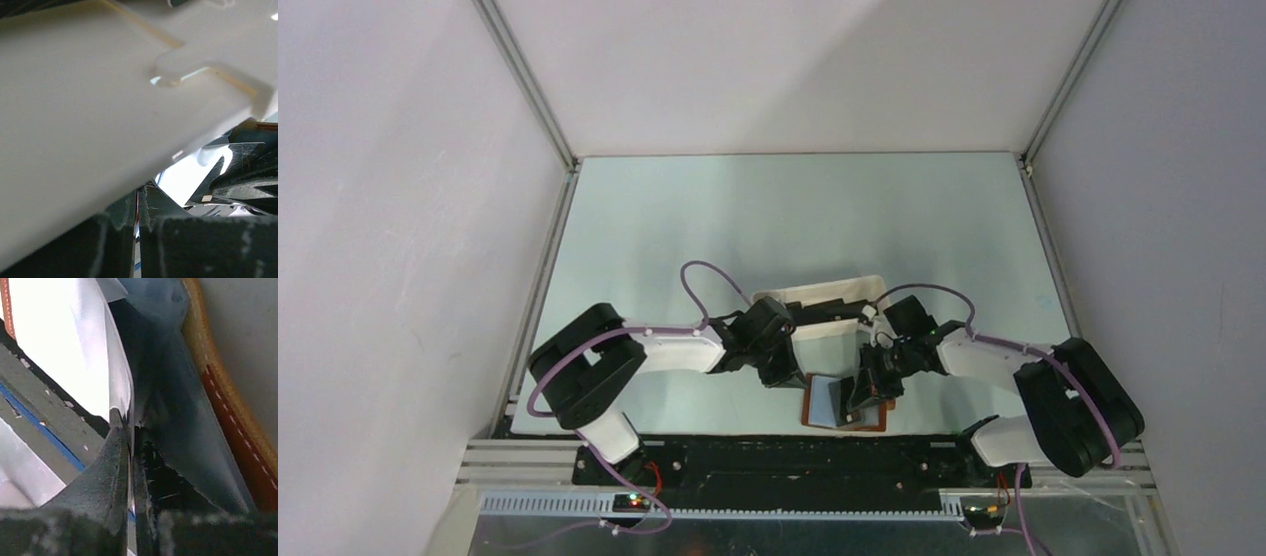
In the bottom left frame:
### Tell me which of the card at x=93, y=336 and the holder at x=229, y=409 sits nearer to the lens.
holder

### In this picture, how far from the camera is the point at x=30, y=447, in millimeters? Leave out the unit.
321

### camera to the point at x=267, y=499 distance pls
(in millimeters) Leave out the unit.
120

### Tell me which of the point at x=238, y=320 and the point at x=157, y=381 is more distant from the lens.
point at x=157, y=381

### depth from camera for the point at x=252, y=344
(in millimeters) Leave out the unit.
103

